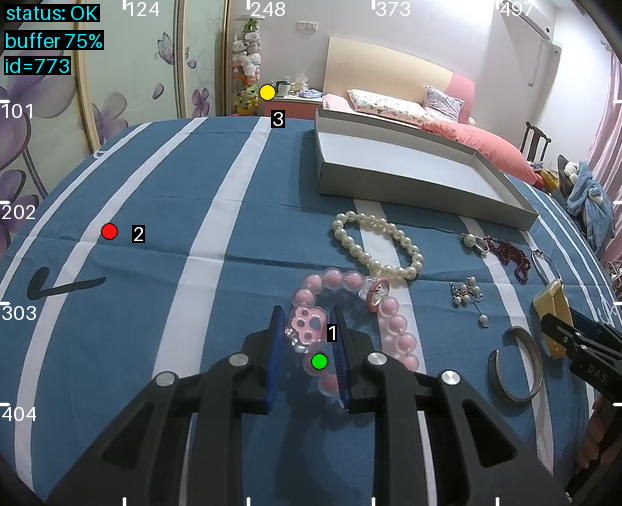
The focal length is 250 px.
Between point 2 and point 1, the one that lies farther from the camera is point 2.
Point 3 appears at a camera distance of 157.4cm.
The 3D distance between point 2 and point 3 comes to 186.6cm.
